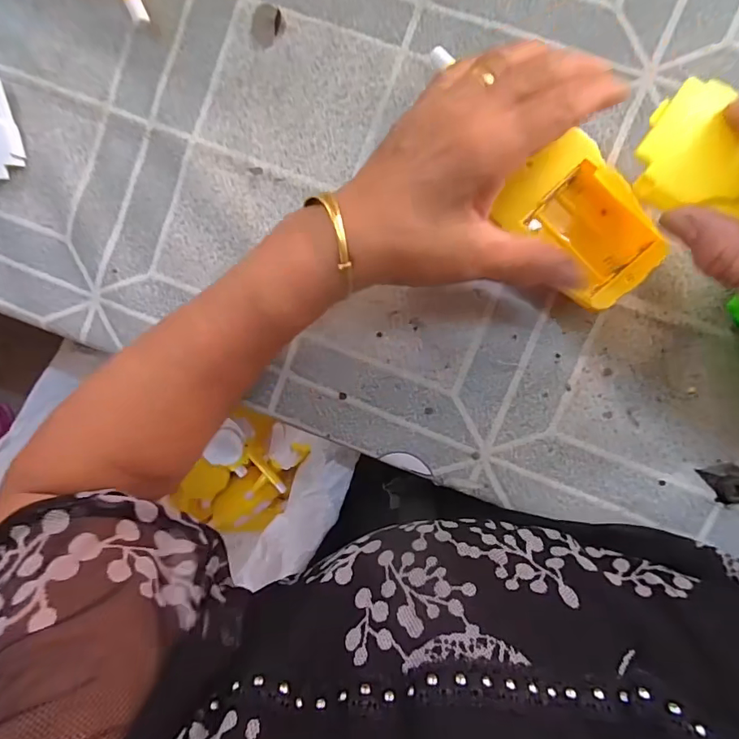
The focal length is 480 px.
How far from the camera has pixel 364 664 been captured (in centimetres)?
17.4

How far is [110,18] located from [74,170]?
93 mm

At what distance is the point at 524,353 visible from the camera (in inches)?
11.71

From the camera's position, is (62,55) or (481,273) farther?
(62,55)

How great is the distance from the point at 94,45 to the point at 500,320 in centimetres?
30.1

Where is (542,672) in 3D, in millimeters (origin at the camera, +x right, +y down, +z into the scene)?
(63, 110, 174)

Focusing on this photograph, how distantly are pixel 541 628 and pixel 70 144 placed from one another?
0.369 meters

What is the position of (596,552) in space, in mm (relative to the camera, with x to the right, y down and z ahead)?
(111, 90, 239)

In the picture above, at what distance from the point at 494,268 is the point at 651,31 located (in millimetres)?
174

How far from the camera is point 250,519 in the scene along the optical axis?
62.9 cm

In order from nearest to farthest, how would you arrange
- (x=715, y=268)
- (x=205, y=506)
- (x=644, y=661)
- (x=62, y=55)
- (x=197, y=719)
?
(x=197, y=719) → (x=644, y=661) → (x=715, y=268) → (x=62, y=55) → (x=205, y=506)

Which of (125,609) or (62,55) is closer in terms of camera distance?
(125,609)

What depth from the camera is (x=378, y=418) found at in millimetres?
306

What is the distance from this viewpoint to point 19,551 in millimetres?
201

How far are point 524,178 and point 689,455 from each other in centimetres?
19.1

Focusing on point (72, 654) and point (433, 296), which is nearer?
point (72, 654)

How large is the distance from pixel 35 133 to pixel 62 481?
22.3 centimetres

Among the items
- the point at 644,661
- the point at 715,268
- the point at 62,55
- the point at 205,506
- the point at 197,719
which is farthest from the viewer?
the point at 205,506

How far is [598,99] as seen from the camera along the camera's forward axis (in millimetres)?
219

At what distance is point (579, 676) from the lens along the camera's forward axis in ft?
0.581

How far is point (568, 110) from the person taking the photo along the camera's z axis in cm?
21.2

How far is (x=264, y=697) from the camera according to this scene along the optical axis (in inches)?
6.20

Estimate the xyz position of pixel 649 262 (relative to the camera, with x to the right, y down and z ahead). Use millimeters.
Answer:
(147, -56, 262)
